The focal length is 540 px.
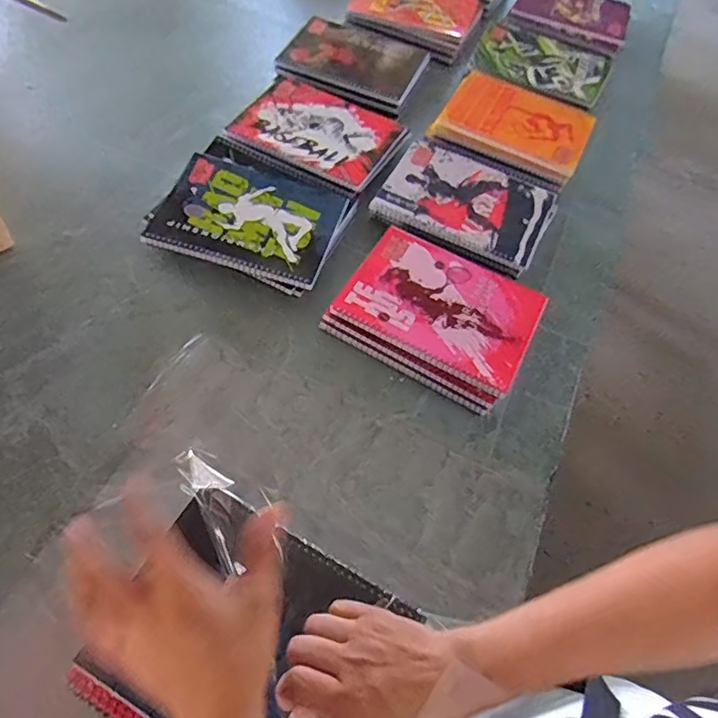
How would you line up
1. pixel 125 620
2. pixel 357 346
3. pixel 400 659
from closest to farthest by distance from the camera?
pixel 125 620, pixel 400 659, pixel 357 346

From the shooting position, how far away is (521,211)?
2.273 feet

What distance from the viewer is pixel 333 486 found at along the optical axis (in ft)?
1.615

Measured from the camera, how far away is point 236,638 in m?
0.295

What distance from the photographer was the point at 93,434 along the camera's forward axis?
48.5 centimetres

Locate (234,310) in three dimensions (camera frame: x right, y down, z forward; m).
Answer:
(-0.135, -0.052, 0.580)

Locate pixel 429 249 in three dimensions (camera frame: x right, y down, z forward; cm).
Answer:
(8.0, -12.5, 63.4)

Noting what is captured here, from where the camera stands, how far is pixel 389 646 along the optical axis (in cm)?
34.3

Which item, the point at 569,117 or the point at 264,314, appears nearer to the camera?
the point at 264,314

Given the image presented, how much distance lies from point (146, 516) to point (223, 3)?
0.996 m

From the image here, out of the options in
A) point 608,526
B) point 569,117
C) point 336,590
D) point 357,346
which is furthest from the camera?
point 608,526

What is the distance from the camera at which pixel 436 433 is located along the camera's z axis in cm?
53.9

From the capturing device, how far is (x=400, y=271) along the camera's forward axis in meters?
0.609

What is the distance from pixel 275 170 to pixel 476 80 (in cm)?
35.0

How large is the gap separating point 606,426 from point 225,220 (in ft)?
5.440

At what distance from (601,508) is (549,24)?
113.9cm

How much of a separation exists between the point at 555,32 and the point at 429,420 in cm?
78.7

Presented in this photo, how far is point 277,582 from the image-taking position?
12.56 inches

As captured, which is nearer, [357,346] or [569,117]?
[357,346]

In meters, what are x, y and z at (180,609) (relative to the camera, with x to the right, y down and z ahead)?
(-0.101, 0.142, 0.295)

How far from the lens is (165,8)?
978mm

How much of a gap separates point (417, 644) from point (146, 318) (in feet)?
1.327

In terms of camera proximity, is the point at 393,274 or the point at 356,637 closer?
the point at 356,637
